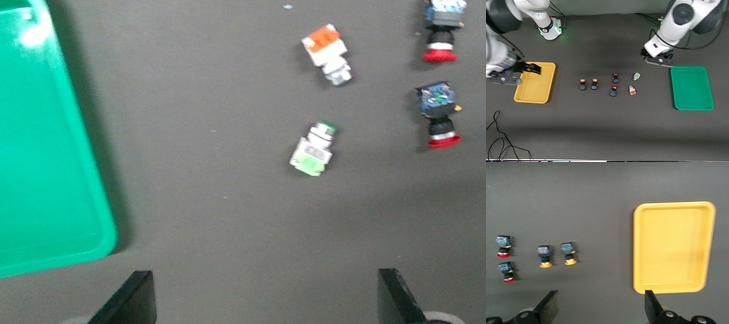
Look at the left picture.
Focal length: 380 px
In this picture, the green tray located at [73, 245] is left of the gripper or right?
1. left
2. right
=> 1. left
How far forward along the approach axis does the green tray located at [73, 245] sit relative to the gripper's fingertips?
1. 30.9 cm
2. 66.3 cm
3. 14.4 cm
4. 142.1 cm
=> 1. 30.9 cm
